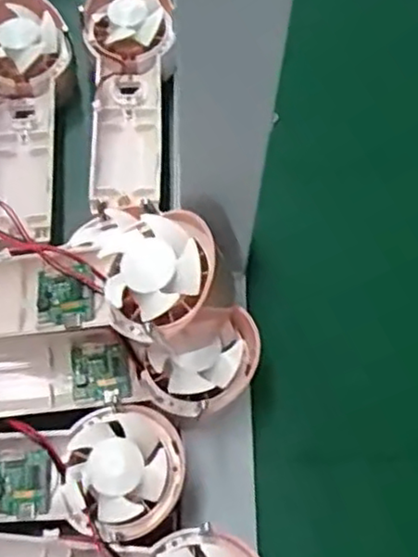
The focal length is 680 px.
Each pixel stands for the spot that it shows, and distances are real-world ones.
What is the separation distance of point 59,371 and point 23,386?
2.0 cm

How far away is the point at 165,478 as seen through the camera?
0.328 metres

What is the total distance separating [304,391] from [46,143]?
0.237 m

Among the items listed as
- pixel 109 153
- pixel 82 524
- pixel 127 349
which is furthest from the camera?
pixel 109 153

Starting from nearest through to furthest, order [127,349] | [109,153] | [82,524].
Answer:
[82,524] < [127,349] < [109,153]

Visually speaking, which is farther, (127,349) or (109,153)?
(109,153)

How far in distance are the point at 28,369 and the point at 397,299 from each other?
0.235m

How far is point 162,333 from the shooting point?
316 millimetres

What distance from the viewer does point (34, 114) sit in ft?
1.397

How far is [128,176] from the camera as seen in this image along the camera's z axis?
42.1 cm

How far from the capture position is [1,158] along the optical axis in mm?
419

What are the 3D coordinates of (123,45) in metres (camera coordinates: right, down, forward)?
(-0.056, -0.153, 0.442)

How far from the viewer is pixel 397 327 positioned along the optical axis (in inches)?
17.72

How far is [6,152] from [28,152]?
0.014 meters

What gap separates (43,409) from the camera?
344 mm

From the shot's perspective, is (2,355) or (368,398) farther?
(368,398)

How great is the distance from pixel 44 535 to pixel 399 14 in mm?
499

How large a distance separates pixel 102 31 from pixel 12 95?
7.7 centimetres

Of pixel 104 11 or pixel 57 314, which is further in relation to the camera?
pixel 104 11

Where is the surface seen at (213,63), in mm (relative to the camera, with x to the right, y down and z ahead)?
(4, -178, 560)

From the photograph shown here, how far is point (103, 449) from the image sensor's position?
323 mm

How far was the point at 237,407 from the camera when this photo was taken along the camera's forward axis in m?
0.390

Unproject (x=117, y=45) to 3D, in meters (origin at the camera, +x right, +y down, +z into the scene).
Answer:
(-0.061, -0.154, 0.444)
